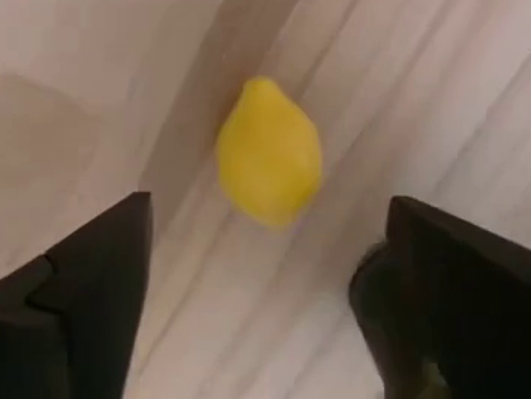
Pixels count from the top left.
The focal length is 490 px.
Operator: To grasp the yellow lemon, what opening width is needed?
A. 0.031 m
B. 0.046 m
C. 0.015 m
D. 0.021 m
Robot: B
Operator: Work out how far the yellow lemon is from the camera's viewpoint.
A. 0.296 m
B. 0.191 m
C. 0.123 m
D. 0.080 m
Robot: B
